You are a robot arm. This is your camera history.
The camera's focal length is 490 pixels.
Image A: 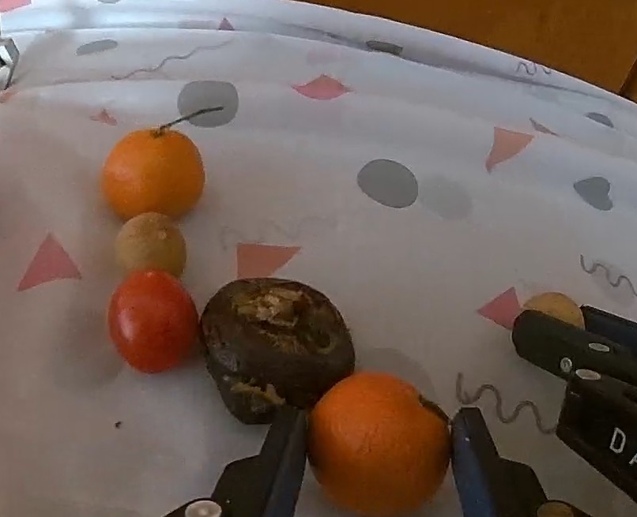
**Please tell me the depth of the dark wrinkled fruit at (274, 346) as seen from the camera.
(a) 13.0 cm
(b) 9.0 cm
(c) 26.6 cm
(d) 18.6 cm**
a

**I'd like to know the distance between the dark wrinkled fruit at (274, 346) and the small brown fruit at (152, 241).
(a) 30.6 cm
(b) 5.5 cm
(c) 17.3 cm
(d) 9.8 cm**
b

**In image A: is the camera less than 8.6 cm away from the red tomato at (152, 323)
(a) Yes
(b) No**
b

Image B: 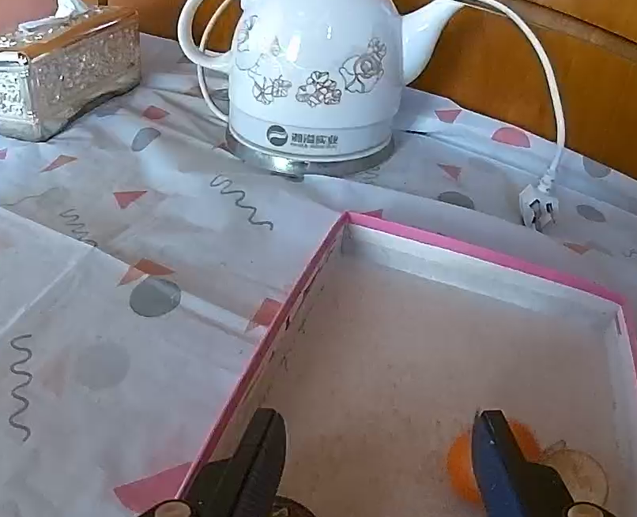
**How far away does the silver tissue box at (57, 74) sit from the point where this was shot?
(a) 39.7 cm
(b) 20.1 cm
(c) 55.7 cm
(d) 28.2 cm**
a

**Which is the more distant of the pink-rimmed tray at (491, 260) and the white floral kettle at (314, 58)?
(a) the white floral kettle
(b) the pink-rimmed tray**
a

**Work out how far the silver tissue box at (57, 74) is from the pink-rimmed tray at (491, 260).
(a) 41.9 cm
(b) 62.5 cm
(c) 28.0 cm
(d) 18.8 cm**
a

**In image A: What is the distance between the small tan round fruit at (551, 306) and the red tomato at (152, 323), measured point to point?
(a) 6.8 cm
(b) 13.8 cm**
b

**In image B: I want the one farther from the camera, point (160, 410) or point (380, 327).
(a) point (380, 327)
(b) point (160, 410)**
a

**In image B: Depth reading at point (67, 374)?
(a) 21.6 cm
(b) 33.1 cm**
a

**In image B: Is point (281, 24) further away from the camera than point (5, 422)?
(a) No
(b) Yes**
b

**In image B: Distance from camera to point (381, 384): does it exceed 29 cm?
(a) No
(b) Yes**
a

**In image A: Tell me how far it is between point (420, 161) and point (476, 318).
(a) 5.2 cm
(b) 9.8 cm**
b

